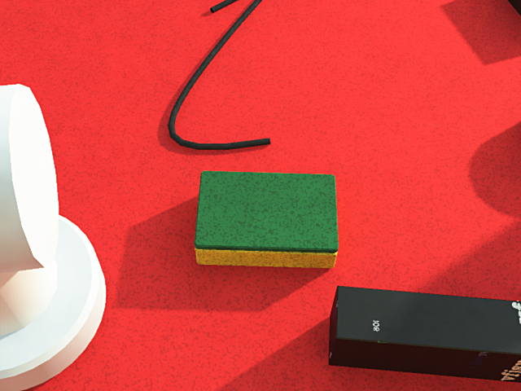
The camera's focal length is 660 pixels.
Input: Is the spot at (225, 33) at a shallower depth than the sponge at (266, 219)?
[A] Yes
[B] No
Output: B
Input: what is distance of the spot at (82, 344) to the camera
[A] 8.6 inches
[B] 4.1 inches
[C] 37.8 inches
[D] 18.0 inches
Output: D
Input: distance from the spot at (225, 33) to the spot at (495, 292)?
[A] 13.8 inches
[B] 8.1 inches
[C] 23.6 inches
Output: A
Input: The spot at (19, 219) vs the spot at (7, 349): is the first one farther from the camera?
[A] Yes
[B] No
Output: B
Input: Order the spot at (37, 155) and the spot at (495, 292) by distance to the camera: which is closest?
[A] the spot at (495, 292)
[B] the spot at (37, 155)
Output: B
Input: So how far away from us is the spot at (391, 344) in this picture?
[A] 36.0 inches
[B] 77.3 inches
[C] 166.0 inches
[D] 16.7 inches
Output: D
